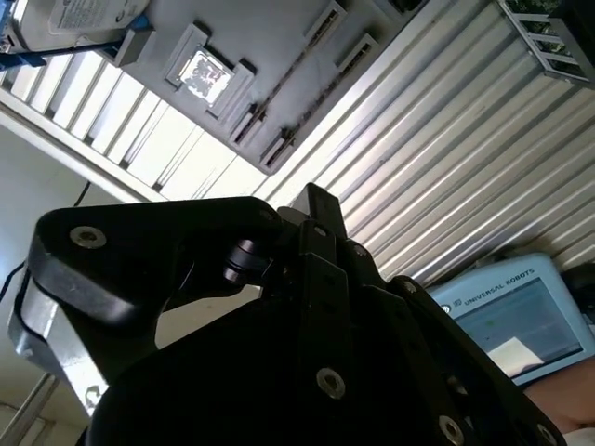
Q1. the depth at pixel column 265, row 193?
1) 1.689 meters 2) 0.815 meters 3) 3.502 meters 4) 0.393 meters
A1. 4)

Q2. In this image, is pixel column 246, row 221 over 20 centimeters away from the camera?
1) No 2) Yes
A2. 1)

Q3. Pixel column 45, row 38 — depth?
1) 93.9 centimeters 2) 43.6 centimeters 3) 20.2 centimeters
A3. 3)

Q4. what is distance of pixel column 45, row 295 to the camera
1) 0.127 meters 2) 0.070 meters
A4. 2)

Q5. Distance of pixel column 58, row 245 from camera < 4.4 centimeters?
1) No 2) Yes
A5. 1)

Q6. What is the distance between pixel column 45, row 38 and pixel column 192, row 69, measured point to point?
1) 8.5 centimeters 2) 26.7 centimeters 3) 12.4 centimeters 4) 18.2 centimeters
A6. 3)

